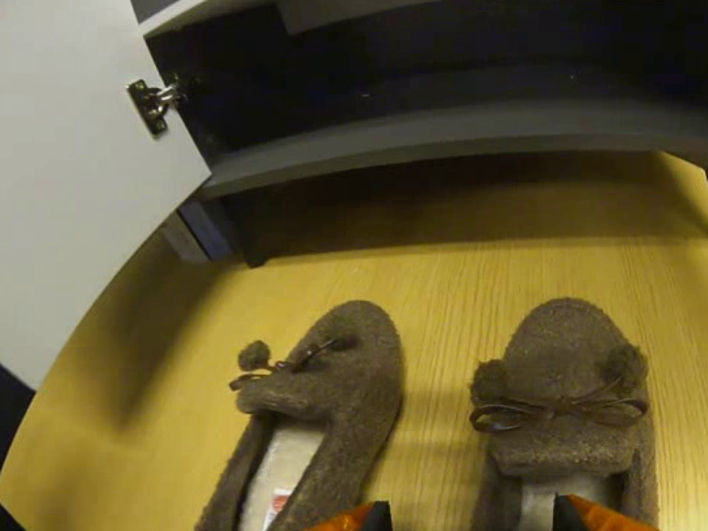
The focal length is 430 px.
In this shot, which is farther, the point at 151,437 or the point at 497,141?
the point at 151,437

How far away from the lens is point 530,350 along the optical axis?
187mm

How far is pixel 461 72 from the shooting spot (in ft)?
1.515

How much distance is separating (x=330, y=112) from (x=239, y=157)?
0.381 ft

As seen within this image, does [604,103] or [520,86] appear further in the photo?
[520,86]

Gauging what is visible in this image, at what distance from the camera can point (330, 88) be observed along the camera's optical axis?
0.582 metres

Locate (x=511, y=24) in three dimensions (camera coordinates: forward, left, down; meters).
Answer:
(0.445, -0.176, -0.372)

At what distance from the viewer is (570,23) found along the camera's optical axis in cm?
41.1

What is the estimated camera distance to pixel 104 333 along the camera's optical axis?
48.9cm

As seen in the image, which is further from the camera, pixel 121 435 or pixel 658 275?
pixel 121 435

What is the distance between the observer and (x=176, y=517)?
240 mm

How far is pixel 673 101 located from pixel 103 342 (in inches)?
26.77

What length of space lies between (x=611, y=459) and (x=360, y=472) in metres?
0.132

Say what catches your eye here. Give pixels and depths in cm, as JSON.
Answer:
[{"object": "shoe cabinet", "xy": [455, 125], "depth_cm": 29.7}]

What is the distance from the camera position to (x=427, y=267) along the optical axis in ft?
1.179

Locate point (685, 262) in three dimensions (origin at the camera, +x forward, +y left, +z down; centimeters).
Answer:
(26.1, -25.9, -1.3)

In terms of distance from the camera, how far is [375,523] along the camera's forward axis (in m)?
0.116

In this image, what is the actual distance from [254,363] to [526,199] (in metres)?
0.311
